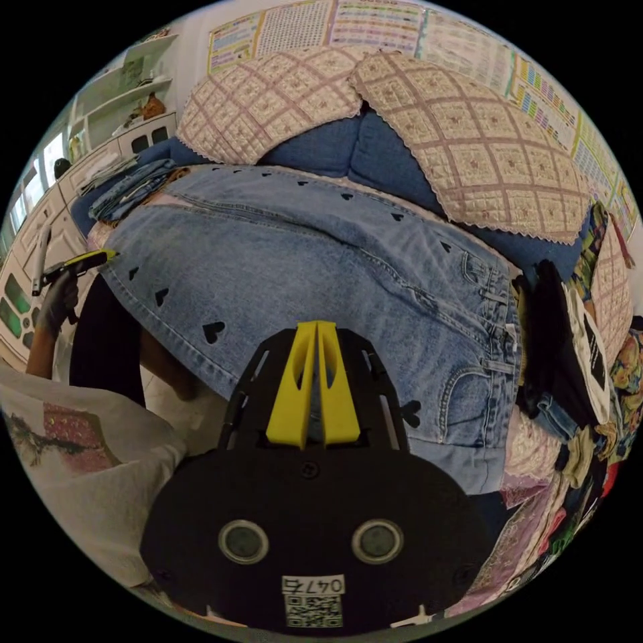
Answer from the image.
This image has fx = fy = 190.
### which of pixel (441, 207) and pixel (228, 296) does the camera see from farther away
a: pixel (228, 296) b: pixel (441, 207)
b: pixel (441, 207)

### I'm wondering how far pixel (228, 296) is from pixel (317, 169).
a: 797 mm b: 1509 mm
a: 797 mm

### Estimate how far from the lens pixel (317, 169) is.
a: 731 mm b: 1374 mm c: 207 mm d: 389 mm
a: 731 mm

### When you look at this photo, can you tell me which of the two, pixel (229, 254) or pixel (347, 191), is positioned farther away from the camera that took it?
a: pixel (347, 191) b: pixel (229, 254)
a: pixel (347, 191)

### Pixel (435, 201) closer than pixel (347, 303)?
a: Yes b: No
b: No

